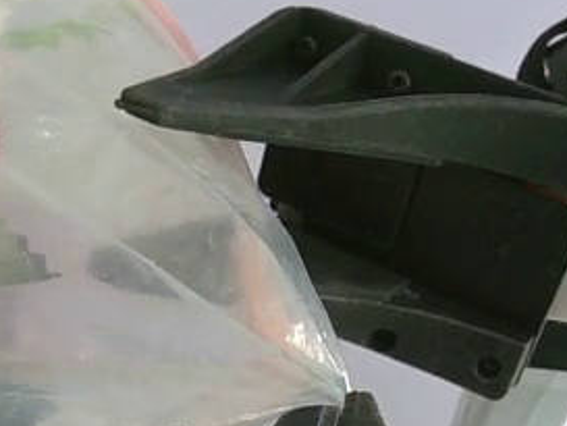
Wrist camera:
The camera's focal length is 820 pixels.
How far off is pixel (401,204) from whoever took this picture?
Approximately 23.9 centimetres.
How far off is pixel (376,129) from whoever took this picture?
Approximately 20.1 centimetres.
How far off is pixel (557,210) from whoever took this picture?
Approximately 21.9 centimetres.
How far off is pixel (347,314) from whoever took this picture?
Approximately 21.9 centimetres.
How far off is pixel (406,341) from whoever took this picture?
Approximately 22.7 centimetres.
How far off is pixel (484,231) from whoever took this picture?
Approximately 22.9 centimetres.
